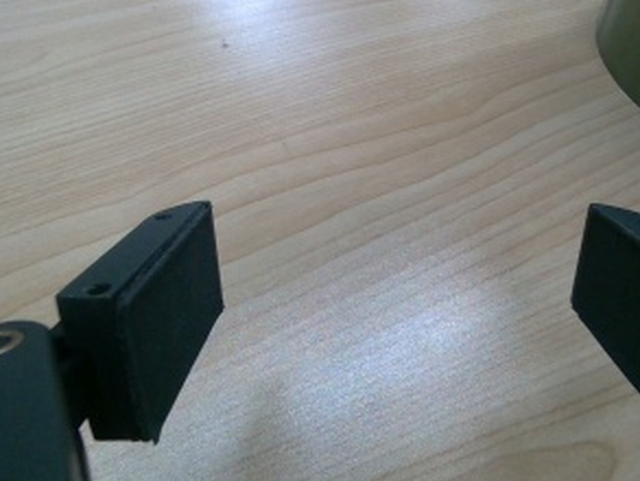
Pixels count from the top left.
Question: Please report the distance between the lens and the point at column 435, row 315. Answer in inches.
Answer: 5.5 in.

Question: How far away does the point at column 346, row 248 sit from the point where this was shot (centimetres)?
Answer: 15.6 cm.

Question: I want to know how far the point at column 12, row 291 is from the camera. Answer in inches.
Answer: 6.2 in.

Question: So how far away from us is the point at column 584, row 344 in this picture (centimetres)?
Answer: 13.1 cm.

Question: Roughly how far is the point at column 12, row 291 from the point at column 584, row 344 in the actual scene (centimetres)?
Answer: 17.5 cm.

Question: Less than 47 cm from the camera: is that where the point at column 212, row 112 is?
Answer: Yes.

